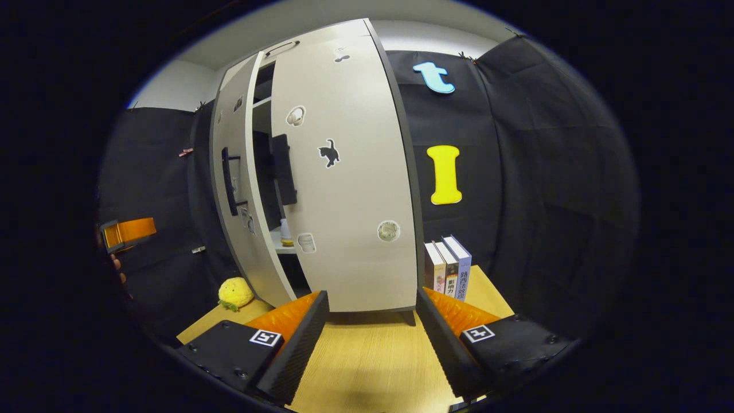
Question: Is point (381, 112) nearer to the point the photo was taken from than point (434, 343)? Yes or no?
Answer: no

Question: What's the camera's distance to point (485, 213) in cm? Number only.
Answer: 81

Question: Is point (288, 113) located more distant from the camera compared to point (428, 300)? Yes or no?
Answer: yes

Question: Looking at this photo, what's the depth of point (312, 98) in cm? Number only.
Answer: 28

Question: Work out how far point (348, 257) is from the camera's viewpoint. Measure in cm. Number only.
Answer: 35

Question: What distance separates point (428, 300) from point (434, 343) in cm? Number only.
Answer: 4

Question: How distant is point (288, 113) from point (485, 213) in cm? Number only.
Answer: 96

